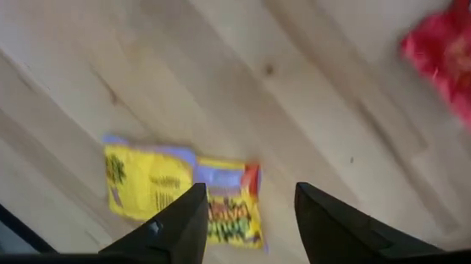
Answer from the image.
Is the red packet at (x=452, y=47) leftward or rightward of the gripper? Answer: right
How far forward must the end effector still travel before its fingertips draw level with the red packet at (x=452, y=47)? Answer in millimetres. Leave out the unit. Answer: 62
Up or down, and how much, to bring the fingers in line with the red packet at (x=452, y=47) in the wrist camera picture? Answer in millimetres. Leave out the unit. Count down as positive. Answer: -57
